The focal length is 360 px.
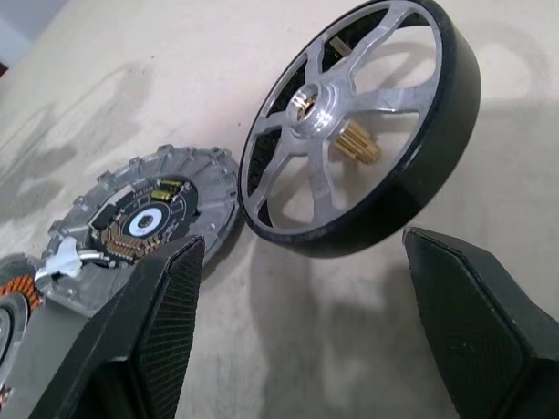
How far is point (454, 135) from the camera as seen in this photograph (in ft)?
0.252

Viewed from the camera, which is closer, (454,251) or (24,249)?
(454,251)

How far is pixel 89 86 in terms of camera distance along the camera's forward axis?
0.301m

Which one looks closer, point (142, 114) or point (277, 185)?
point (277, 185)

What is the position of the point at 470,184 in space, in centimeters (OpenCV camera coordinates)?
(5.3, -0.7, 10.1)

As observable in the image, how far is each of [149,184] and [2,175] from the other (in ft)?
0.755

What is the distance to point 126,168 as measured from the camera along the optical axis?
6.79 inches

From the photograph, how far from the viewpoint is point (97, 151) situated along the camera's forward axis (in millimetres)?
233

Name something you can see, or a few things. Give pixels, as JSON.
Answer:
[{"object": "spoked rotor", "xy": [363, 130]}]

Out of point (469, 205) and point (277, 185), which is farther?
point (277, 185)

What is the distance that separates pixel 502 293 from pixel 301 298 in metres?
0.058

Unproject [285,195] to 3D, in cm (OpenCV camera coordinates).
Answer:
(0.2, -0.5, 13.3)

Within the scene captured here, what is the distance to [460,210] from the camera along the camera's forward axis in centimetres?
9.9

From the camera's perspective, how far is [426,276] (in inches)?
3.43

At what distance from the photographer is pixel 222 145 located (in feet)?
0.548

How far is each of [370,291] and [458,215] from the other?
0.032 meters

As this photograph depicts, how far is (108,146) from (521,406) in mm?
238

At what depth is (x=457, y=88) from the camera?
7.5 centimetres
